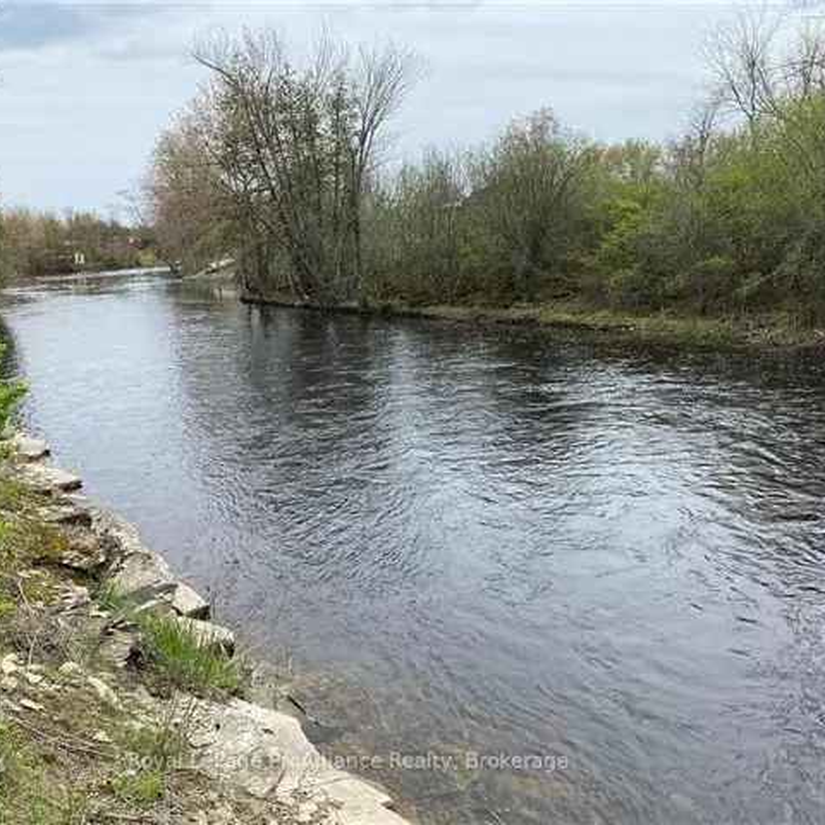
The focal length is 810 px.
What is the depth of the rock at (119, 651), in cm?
543.8
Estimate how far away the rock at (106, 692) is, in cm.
465.6
